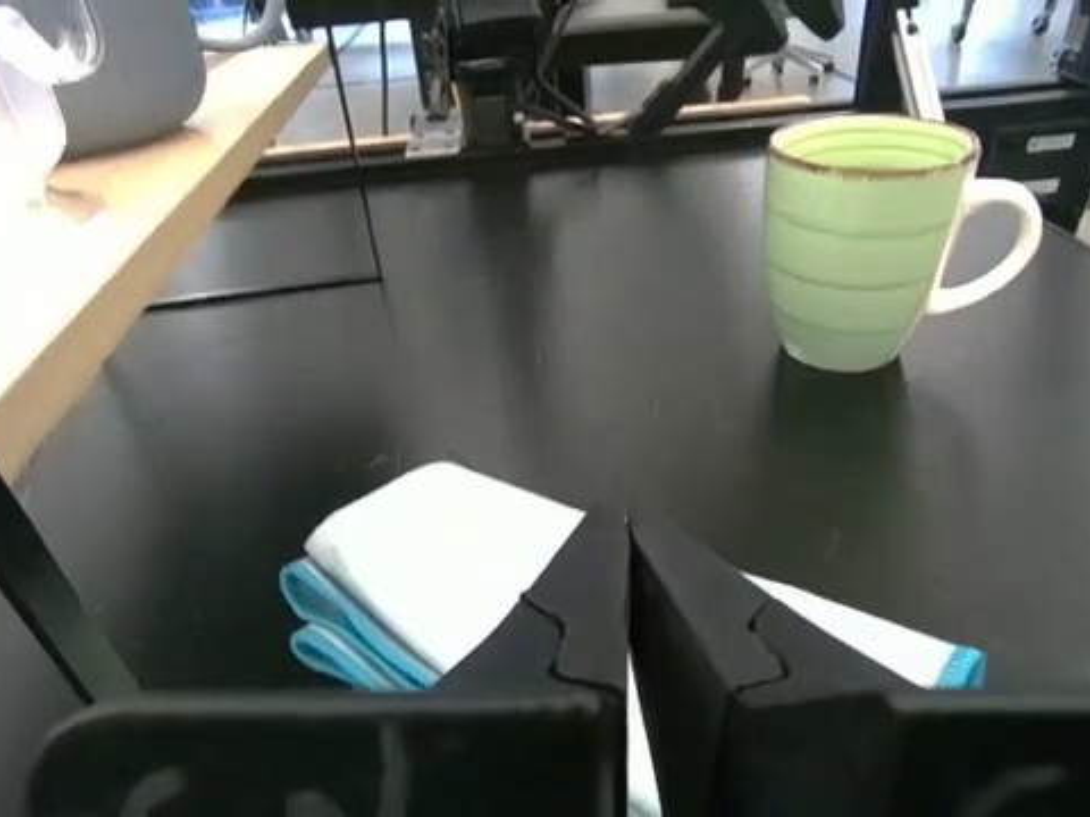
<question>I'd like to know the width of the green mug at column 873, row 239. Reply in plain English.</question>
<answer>From the image, the width of the green mug at column 873, row 239 is estimated at 120 mm.</answer>
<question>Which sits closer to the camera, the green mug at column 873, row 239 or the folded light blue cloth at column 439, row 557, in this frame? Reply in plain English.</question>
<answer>The green mug at column 873, row 239 and the folded light blue cloth at column 439, row 557 differ in depth, and the closer of them is the folded light blue cloth.</answer>
